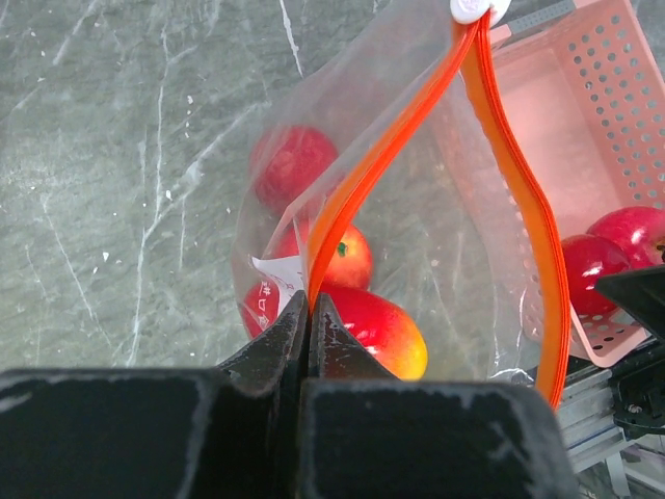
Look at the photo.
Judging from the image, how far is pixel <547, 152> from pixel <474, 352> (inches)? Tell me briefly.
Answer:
I'd say 9.1 inches.
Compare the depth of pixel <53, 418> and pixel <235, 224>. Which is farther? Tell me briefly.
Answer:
Pixel <235, 224>, it's more distant.
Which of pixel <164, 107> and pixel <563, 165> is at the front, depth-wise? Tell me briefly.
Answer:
Should be pixel <164, 107>.
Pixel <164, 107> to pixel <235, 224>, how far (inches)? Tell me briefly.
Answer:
Around 4.4 inches.
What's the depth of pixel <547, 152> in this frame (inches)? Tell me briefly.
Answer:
It's roughly 17.3 inches from the lens.
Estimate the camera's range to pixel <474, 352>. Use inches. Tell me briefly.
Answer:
I'd estimate 15.7 inches.
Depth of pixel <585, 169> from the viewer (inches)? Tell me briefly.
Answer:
The depth is 17.8 inches.
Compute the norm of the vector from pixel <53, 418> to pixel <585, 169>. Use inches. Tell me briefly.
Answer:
Roughly 21.0 inches in a straight line.
